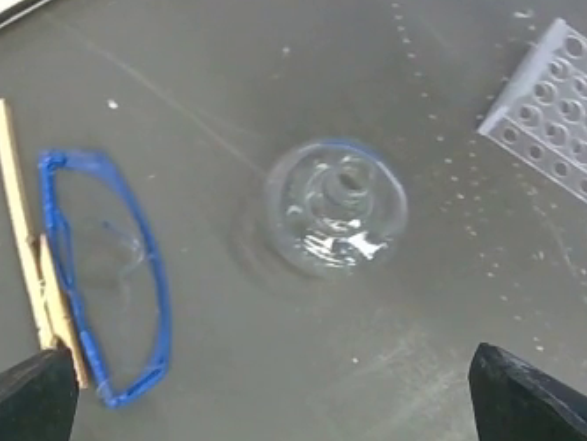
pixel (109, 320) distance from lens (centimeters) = 38.3
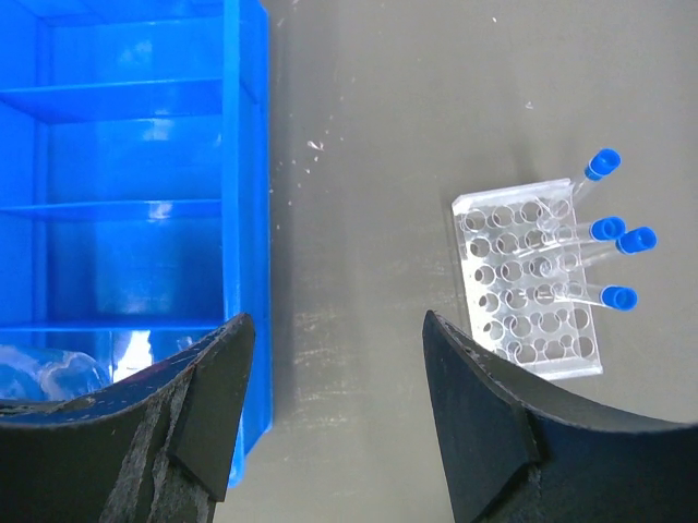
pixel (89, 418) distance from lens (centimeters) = 6.2
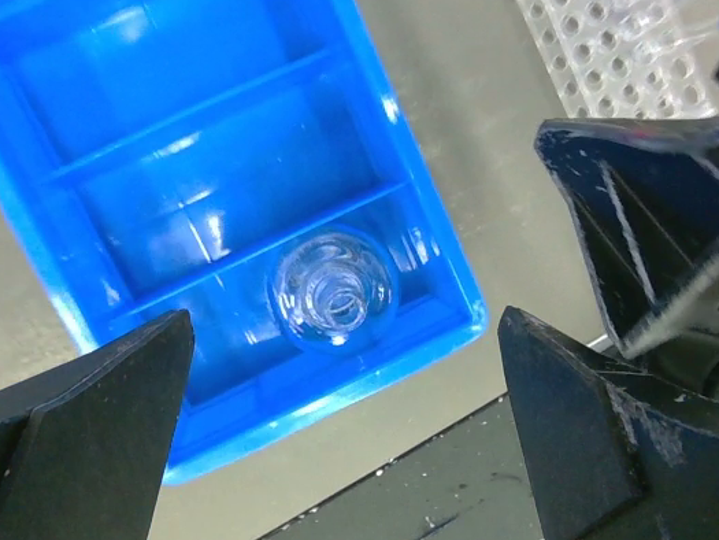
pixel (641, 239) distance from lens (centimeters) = 14.6
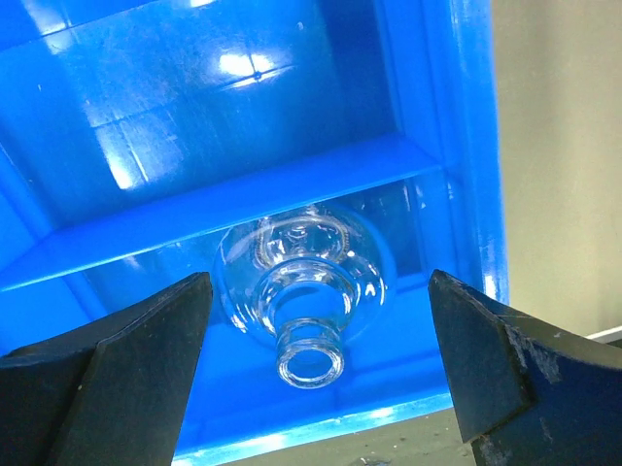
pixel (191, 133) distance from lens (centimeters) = 17.8
